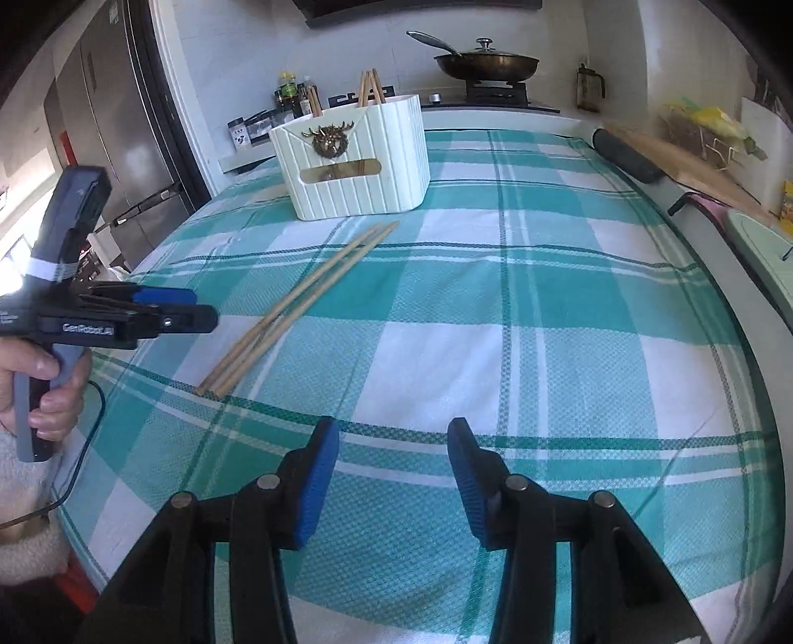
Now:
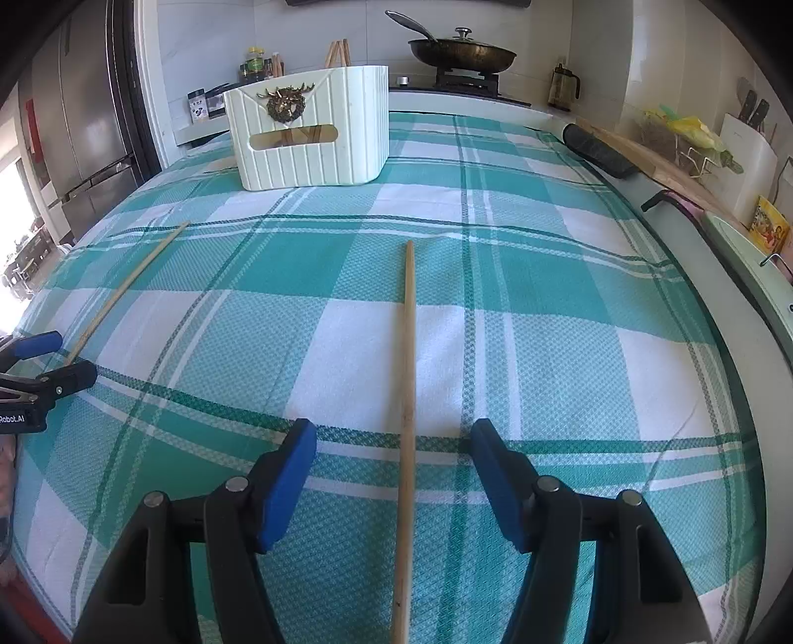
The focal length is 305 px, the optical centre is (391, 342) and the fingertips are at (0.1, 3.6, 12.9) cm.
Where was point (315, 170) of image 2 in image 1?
[364, 200]
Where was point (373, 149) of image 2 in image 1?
[415, 178]
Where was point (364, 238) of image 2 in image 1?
[413, 264]
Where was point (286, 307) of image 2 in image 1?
[349, 330]
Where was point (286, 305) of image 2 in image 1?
[350, 328]
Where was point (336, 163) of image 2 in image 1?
[382, 193]
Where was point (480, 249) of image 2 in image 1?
[516, 270]
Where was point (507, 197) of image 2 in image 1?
[541, 215]
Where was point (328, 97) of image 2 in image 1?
[368, 133]
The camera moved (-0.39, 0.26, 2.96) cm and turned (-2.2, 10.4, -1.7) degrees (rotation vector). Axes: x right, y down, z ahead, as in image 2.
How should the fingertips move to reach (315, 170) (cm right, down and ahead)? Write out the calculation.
In image 1: (364, 200)
Lens distortion: too large to triangulate
Estimated depth ≈ 25.9 cm
Right of the camera ≈ -7.4 cm
Down from the camera ≈ -16.9 cm
Offset = (right, down, depth) - fingertips = (-7.4, -16.9, 25.9) - (0.1, 3.6, 12.9) = (-7.5, -20.5, 13.0) cm
Between the fingers? no
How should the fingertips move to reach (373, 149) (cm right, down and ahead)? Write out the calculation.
In image 1: (415, 178)
Lens distortion: too large to triangulate
Estimated depth ≈ 25.3 cm
Right of the camera ≈ -1.7 cm
Down from the camera ≈ -18.8 cm
Offset = (right, down, depth) - fingertips = (-1.7, -18.8, 25.3) - (0.1, 3.6, 12.9) = (-1.8, -22.4, 12.4) cm
Between the fingers? no
